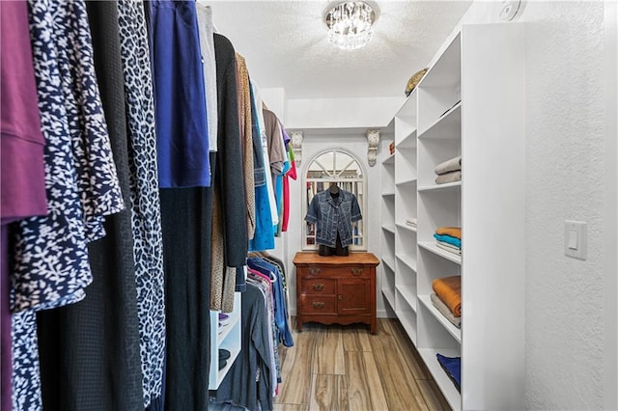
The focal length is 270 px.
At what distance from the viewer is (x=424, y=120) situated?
5.84 ft

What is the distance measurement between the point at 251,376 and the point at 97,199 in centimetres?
147

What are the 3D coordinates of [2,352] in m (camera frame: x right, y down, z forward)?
(-0.34, 0.17, 0.31)

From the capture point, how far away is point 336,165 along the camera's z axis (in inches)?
126

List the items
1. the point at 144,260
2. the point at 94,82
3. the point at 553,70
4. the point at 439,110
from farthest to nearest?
the point at 439,110 → the point at 553,70 → the point at 144,260 → the point at 94,82

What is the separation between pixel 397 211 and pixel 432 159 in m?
0.75

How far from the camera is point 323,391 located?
6.06 ft

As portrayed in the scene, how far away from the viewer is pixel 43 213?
304mm

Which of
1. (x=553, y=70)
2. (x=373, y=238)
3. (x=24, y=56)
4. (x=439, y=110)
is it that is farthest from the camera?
(x=373, y=238)

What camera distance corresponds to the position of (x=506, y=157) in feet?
3.94

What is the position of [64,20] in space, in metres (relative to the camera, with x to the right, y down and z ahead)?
(-0.34, -0.26, 0.38)

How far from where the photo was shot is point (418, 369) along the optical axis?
6.89 ft

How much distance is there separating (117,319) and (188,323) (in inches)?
14.7

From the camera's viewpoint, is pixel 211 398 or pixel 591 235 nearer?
pixel 591 235

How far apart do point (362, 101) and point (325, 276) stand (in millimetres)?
1885

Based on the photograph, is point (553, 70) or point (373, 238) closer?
point (553, 70)

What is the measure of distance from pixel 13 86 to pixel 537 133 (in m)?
1.51

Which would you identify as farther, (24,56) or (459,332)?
(459,332)

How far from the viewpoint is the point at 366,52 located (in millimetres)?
2074

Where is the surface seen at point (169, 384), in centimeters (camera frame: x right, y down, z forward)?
(-39, 50, 77)

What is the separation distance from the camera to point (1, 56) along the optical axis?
0.95 ft

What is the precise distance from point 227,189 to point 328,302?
2202mm

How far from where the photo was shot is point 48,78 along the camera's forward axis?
13.3 inches
